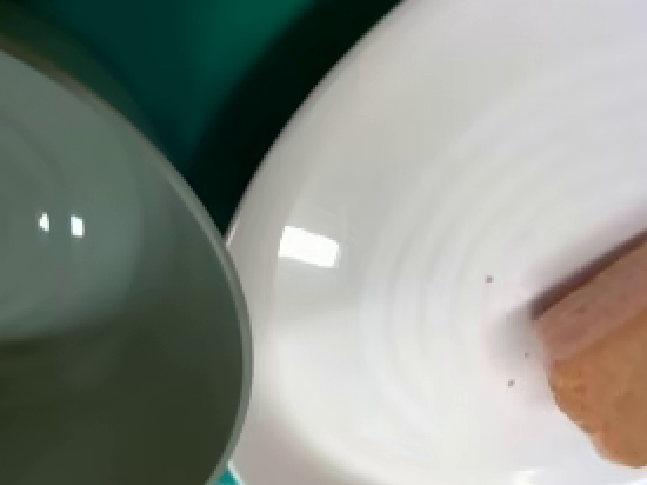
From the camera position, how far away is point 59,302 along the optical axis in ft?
0.508

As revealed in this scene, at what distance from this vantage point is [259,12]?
0.132 m

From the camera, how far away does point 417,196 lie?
0.512 ft

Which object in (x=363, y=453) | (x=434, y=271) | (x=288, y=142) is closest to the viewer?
(x=288, y=142)

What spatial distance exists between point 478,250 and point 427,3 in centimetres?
6.1

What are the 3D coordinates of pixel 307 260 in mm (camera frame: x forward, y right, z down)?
(159, -4, 4)

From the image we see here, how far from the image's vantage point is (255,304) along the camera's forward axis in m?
0.159

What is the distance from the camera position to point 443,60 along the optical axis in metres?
0.139

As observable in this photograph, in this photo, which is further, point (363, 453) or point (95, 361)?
point (363, 453)

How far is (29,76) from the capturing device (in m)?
0.126

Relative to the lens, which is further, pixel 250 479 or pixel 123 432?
pixel 250 479

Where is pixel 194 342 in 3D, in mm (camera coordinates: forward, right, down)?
(140, -24, 18)

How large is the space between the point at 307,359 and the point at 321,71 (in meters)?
0.066

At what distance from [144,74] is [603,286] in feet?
0.341

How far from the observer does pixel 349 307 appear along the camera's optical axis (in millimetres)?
169

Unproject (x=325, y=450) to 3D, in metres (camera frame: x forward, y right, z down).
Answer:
(0.191, 0.000, 0.052)

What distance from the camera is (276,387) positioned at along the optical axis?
0.574 ft

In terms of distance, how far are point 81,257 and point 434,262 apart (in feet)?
0.241

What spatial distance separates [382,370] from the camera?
0.181 meters

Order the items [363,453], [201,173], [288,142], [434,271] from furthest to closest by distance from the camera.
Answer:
[363,453]
[434,271]
[201,173]
[288,142]

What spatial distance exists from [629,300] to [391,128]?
0.061 m

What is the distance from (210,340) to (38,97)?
0.171ft

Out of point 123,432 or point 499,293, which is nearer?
point 123,432
